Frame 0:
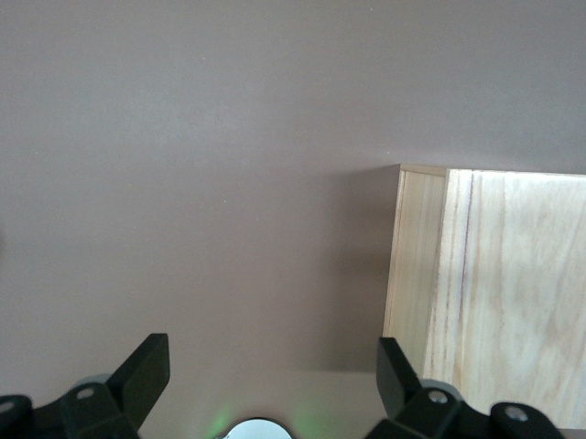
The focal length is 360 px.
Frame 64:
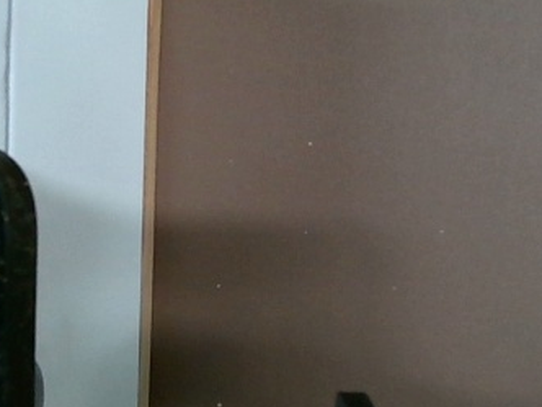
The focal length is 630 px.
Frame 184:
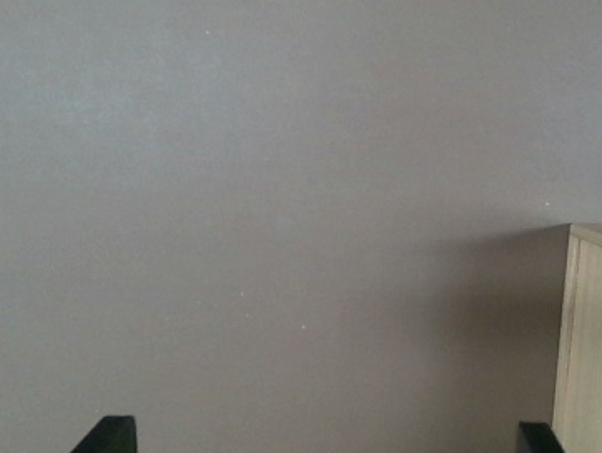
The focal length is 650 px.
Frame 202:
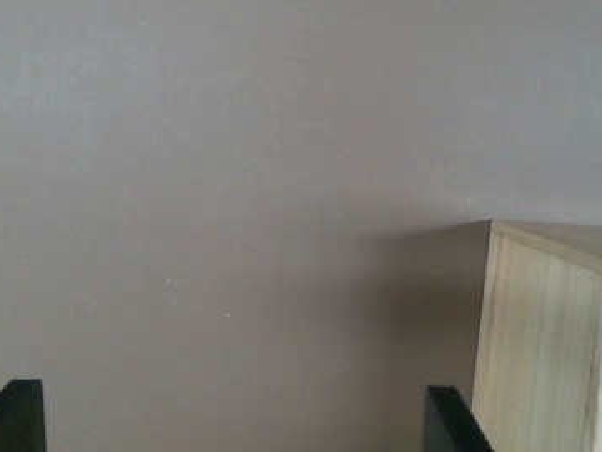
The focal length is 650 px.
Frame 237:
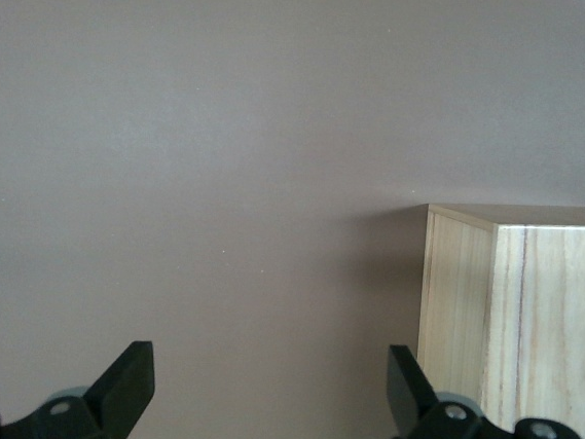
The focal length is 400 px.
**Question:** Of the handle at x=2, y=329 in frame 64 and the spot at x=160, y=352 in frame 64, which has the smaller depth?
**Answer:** That's the handle at x=2, y=329 in frame 64.

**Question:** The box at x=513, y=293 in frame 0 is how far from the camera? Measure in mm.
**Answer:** About 446 mm.

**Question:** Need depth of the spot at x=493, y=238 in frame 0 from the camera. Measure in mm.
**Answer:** I'd say 433 mm.

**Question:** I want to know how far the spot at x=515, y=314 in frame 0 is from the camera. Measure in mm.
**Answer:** 452 mm or so.

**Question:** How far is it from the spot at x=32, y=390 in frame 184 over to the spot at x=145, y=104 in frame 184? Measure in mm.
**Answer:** Roughly 295 mm in a straight line.

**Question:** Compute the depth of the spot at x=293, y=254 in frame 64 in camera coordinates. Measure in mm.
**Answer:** Estimated at 283 mm.

